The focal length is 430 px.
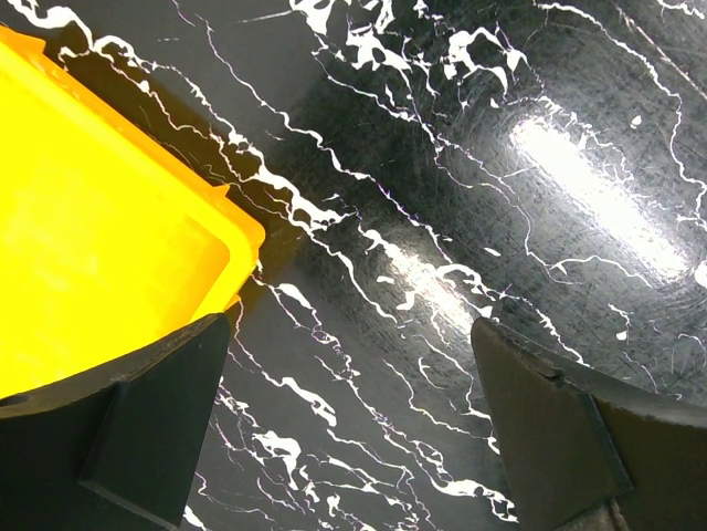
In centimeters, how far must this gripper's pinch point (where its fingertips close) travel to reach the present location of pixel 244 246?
10.2

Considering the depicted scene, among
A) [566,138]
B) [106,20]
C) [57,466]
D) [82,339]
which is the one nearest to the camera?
[57,466]

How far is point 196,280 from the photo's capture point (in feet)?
1.018

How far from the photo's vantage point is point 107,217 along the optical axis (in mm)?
309

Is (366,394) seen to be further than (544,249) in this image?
Yes

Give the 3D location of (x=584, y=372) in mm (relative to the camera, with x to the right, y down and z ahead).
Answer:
(52, 23, 96)

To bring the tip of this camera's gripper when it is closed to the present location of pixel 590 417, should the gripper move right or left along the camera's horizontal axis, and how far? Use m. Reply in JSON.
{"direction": "right", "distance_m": 0.043}

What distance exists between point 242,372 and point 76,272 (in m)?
0.149

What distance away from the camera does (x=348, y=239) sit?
0.917 feet

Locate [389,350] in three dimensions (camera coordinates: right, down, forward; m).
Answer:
(0.024, 0.055, 0.296)

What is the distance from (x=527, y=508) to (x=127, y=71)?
12.44 inches

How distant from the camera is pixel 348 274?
286 millimetres

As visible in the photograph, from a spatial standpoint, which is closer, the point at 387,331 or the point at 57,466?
the point at 57,466

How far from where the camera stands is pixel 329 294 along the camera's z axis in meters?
0.293

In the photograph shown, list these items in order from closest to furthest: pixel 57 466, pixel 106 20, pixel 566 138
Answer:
pixel 57 466 → pixel 566 138 → pixel 106 20

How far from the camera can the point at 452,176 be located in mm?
256

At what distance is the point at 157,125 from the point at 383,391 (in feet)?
0.777

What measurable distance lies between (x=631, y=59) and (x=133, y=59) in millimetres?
292

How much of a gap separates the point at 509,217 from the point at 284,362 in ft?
0.605

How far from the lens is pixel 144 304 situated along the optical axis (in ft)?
1.063

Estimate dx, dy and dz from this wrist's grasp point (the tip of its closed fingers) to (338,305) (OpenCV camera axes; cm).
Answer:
(-0.9, 0.5, 14.5)

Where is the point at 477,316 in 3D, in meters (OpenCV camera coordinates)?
(0.079, 0.030, 0.277)

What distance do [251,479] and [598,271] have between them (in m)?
0.305

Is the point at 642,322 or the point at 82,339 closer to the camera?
the point at 642,322

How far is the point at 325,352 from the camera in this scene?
1.005ft

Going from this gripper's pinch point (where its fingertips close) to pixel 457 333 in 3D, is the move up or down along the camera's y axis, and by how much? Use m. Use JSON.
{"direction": "down", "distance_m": 0.023}

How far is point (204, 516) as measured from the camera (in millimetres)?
377
